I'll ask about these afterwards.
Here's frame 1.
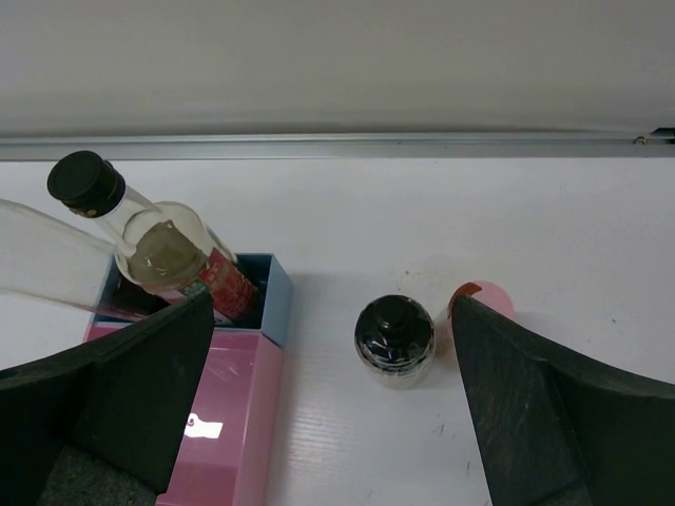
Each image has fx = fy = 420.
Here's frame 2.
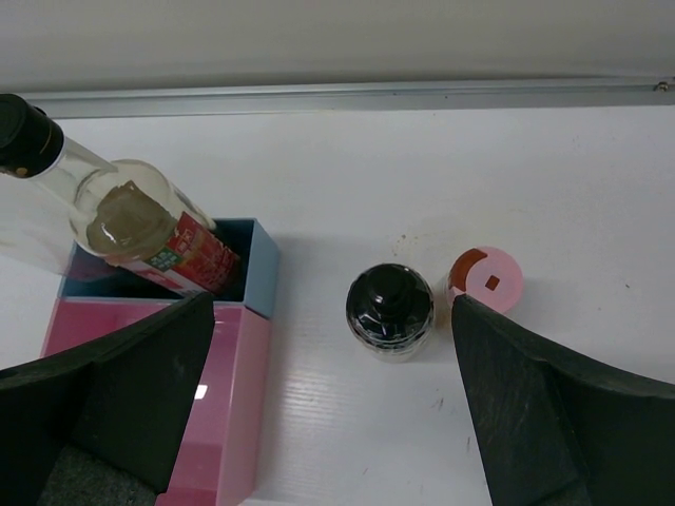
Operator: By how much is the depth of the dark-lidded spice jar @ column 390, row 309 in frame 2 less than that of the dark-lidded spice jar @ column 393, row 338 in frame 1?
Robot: 3.7 cm
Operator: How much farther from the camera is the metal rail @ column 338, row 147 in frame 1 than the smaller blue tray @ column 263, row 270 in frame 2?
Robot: 16.5 cm
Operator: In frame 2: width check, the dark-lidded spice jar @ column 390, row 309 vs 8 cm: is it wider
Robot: no
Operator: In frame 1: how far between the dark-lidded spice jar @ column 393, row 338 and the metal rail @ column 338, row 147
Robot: approx. 31.1 cm
